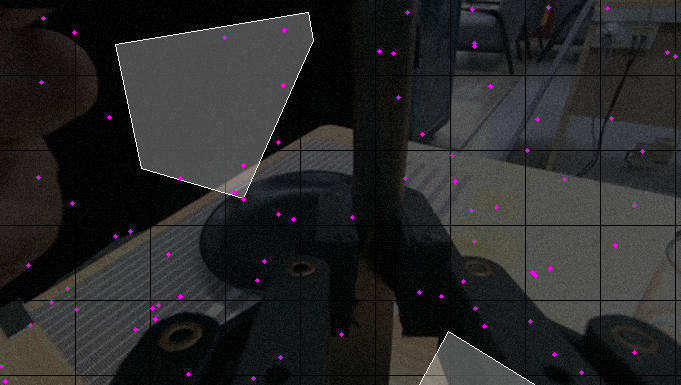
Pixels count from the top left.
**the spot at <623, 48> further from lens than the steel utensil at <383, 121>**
yes

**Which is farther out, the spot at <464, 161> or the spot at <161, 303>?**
spot at <464, 161>

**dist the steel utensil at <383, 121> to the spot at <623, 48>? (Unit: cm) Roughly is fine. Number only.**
159

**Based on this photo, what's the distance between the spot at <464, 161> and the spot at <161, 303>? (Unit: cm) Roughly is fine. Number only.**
44

